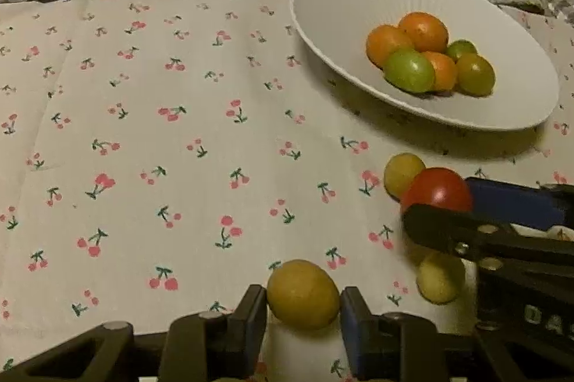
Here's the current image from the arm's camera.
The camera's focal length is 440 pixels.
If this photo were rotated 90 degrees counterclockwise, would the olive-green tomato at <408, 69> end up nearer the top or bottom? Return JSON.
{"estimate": "top"}
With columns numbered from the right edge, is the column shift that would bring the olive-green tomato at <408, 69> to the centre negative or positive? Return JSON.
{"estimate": "positive"}
